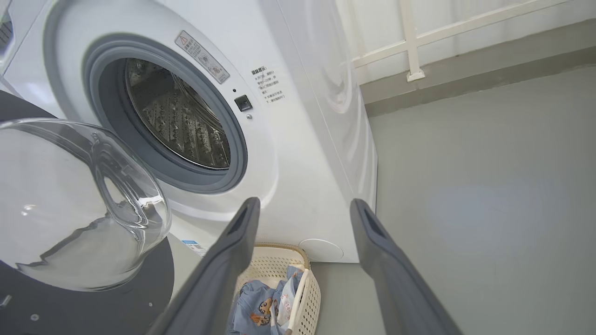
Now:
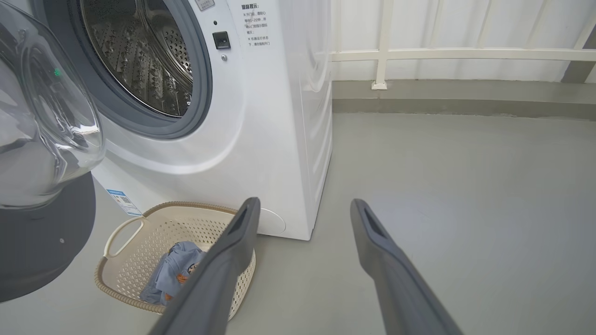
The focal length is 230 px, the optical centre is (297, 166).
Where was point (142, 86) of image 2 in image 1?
[193, 146]
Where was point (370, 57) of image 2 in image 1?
[398, 51]
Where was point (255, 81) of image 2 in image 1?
[280, 131]
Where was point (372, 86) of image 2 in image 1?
[408, 78]
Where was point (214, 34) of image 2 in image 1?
[236, 100]
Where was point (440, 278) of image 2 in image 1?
[535, 288]
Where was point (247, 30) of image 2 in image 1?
[262, 90]
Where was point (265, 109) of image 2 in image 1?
[295, 152]
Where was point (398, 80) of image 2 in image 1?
[436, 62]
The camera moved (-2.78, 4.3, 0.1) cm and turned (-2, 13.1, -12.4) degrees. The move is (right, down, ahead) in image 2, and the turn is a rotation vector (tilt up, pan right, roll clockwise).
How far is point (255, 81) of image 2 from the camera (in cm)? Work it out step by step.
In image 1: (280, 131)
Lens distortion: small
Corrected for the turn = (280, 131) rotated by (2, -13.1, 12.4) degrees = (235, 112)
Disparity in y = 112 - 81 = 31 px
Pixels from centre = 112 - 166 = -54 px
Depth = (focal length * move down - pixels from centre * move ahead) / disparity = (230 * 4.3 - (-54) * 0.1) / 31 = (989 - (-5.4)) / 31 = 994.4 / 31 = 32.1 cm
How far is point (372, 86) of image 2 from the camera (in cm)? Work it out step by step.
In image 1: (408, 78)
Lens distortion: small
Corrected for the turn = (408, 78) rotated by (2, -13.1, 12.4) degrees = (365, 95)
Disparity in y = 95 - 86 = 9 px, too small to triangulate
Depth: about 108.2 cm
